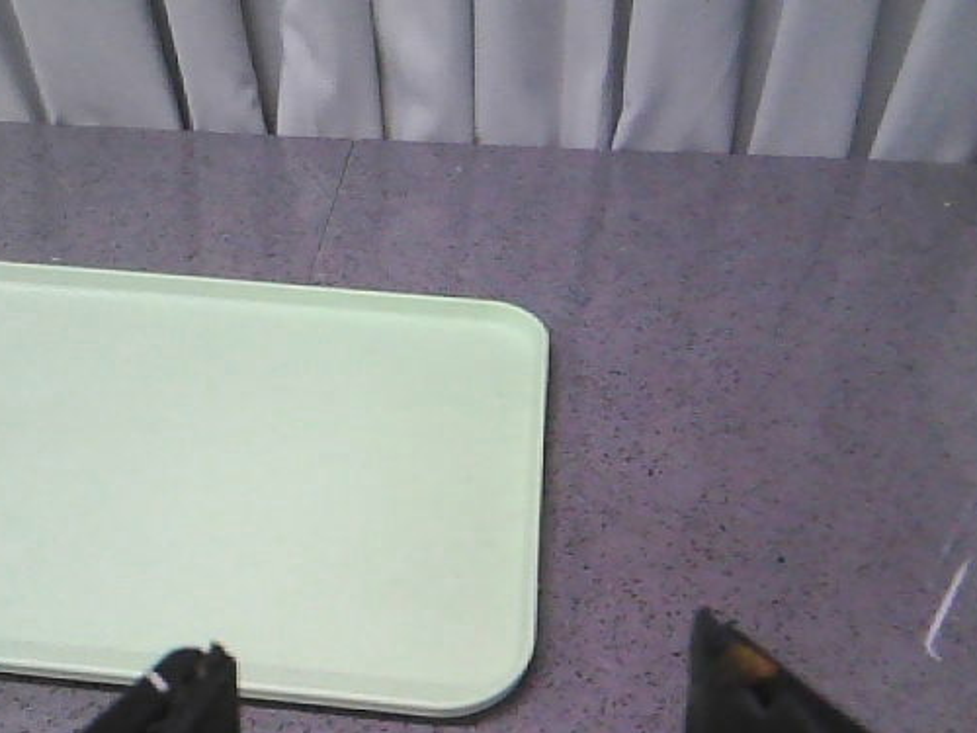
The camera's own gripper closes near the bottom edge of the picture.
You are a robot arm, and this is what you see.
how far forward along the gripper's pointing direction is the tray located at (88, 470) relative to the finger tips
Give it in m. 0.305
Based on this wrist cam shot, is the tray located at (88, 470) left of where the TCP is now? yes
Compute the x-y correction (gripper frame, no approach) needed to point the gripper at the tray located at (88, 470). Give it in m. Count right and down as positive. -0.163, 0.092
